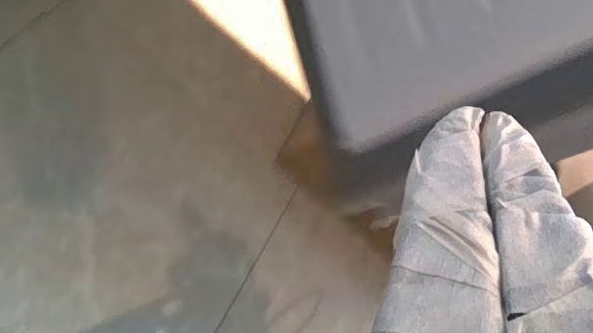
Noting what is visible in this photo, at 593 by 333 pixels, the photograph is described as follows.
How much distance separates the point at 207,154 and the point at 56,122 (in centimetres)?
28.5

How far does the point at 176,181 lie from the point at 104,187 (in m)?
0.13

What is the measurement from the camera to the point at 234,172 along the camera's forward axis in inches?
54.61

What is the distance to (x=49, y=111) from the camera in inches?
48.13

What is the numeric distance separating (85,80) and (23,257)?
0.32 metres

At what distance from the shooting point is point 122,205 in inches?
51.28

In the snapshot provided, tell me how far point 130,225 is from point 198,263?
0.14 m

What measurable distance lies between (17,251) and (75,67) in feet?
1.07

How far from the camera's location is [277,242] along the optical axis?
4.438 ft

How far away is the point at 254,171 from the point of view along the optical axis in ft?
4.50

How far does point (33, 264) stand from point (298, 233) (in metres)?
0.47

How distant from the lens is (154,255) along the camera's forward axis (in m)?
1.27

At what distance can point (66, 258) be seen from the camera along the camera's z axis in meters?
1.21

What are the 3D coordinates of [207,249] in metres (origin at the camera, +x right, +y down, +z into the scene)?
(-0.170, 0.163, 1.320)

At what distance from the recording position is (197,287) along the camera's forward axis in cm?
128.4

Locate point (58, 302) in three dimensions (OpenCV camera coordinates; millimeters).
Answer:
(-389, 228, 1168)

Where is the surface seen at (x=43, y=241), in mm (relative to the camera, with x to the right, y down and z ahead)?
(-422, 129, 1200)

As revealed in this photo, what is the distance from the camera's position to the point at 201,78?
134.2 centimetres
